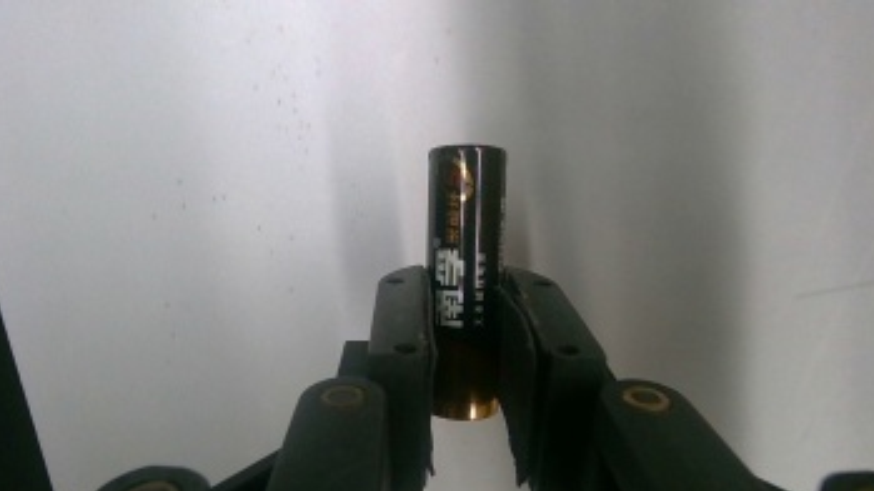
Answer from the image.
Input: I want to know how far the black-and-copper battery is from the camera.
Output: Approx. 0.087 metres.
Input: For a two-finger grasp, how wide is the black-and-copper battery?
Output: Approx. 0.012 metres.
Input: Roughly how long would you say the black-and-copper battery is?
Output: Approx. 0.048 metres.
